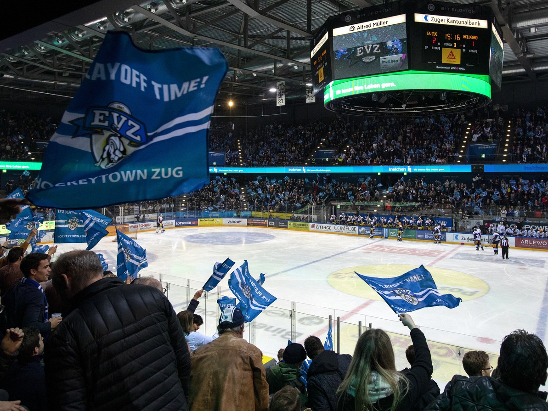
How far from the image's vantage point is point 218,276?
7656mm

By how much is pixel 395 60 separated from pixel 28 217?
11.8 m

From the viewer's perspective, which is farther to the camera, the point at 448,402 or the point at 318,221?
the point at 318,221

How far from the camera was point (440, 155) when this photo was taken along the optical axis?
3516 cm

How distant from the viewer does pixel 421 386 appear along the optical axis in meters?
2.79

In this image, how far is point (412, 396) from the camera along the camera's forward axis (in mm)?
2743

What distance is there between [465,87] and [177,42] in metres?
18.4

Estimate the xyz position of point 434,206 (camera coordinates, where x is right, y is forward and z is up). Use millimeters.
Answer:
(12607, 32023, -111)

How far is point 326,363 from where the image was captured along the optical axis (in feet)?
10.7

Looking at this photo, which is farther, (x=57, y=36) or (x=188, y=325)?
(x=188, y=325)

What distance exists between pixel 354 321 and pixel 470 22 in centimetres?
942

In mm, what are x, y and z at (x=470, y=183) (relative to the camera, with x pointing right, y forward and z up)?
(17454, 35950, 1955)

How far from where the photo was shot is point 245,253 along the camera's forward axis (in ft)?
80.7

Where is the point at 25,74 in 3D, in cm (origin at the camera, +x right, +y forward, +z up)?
(-215, 379, 114)

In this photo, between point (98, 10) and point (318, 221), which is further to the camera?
point (318, 221)

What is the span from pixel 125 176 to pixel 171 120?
0.41 metres

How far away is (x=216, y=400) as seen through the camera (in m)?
2.80

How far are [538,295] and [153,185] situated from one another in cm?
1644

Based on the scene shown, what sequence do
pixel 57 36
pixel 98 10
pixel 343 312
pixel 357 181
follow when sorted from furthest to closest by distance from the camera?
pixel 357 181, pixel 343 312, pixel 57 36, pixel 98 10

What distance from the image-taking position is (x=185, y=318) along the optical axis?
17.3ft

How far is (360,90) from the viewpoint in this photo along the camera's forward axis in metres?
12.9

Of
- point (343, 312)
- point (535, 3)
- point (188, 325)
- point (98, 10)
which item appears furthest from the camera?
point (535, 3)

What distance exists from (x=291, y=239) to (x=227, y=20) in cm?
1556
